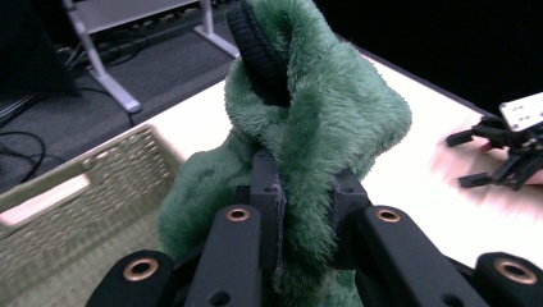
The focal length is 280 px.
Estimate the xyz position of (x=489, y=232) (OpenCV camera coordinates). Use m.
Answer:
(0.320, 0.115, 0.405)

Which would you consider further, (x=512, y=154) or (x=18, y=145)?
(x=18, y=145)

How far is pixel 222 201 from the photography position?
11.6cm

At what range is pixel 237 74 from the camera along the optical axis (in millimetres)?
134

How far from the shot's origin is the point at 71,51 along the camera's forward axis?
1622 millimetres

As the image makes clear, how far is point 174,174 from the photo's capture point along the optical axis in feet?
1.25

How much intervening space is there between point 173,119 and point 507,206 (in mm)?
574

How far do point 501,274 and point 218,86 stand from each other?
56.4cm

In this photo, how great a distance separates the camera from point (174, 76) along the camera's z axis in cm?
163.9

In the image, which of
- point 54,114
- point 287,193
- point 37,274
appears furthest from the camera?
point 54,114

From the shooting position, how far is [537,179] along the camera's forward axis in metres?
0.42

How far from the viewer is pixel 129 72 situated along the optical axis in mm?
1641

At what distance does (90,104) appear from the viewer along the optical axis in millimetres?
1459

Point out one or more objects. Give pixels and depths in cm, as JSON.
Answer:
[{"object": "green garment", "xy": [307, 140], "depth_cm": 9.0}, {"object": "basket", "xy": [71, 205], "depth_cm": 32.2}]

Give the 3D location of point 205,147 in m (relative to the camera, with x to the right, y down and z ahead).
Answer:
(-0.111, -0.010, 0.467)

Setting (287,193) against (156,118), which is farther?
(156,118)

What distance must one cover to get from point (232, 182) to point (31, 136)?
163.4 cm

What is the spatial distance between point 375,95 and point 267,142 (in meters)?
0.04
